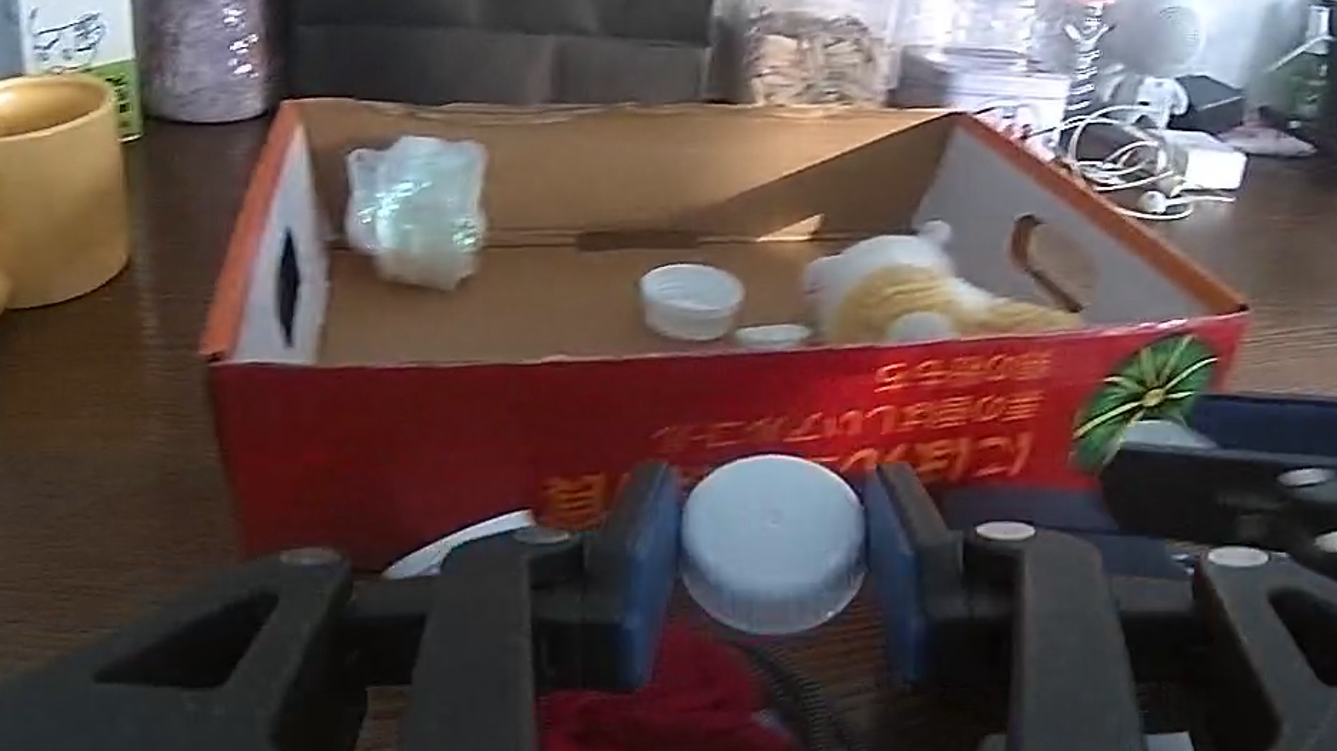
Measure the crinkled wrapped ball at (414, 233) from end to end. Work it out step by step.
Real span: about 6.2 cm
Edges: (412, 286), (418, 136)
Apparent span = sqrt((418 - 412)^2 + (286 - 136)^2) = 150 px
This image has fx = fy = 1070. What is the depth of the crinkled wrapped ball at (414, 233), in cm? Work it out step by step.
Distance = focal length * real span / apparent span = 1070 * 6.2 / 150 = 44.2 cm
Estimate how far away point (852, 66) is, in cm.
67.1
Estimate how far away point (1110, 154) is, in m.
0.718
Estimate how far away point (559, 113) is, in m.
0.473
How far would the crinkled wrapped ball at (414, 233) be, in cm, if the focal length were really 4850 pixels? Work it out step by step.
Distance = focal length * real span / apparent span = 4850 * 6.2 / 150 = 200.5 cm
